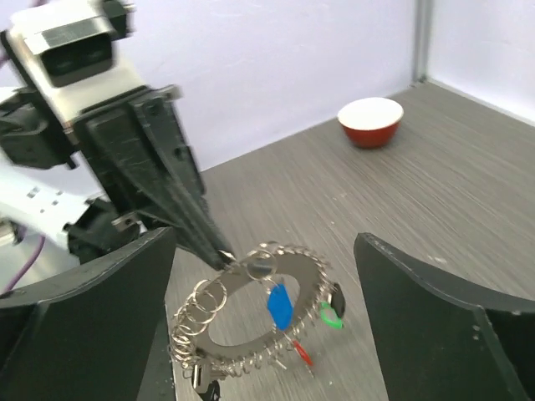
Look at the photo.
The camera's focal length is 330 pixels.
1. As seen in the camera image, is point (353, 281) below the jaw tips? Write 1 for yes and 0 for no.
1
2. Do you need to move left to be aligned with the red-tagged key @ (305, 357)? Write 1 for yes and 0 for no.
0
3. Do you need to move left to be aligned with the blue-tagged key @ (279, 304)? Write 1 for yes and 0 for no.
0
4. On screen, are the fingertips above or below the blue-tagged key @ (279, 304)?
above
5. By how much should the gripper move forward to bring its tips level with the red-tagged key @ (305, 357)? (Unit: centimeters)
2.1
